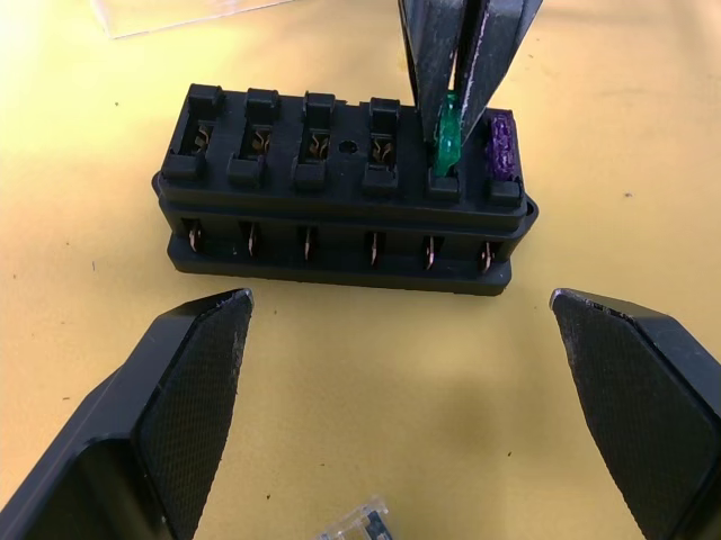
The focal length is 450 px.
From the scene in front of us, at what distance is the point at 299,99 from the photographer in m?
0.118

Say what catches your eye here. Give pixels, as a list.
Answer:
- clear cover [180, 11]

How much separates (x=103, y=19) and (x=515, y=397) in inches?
7.44

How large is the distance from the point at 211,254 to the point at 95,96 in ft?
0.269

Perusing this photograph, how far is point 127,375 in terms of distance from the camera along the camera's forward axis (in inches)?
2.52

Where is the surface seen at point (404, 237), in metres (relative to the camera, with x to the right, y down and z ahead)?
(0.011, -0.006, 0.110)

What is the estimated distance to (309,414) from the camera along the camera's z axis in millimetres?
107

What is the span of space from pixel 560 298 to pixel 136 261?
4.30 inches

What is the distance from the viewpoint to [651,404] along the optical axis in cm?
6.8

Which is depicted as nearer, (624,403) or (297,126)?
(624,403)

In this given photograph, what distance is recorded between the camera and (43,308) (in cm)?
11.5

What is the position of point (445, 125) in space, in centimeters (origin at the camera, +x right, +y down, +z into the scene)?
(1.9, -3.1, 10.0)

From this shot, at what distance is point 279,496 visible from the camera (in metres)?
0.099

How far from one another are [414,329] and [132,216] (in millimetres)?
87

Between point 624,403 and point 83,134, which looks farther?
point 83,134

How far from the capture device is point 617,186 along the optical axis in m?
0.141

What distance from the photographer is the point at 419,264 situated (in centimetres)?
11.7

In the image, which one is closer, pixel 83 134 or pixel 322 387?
pixel 322 387
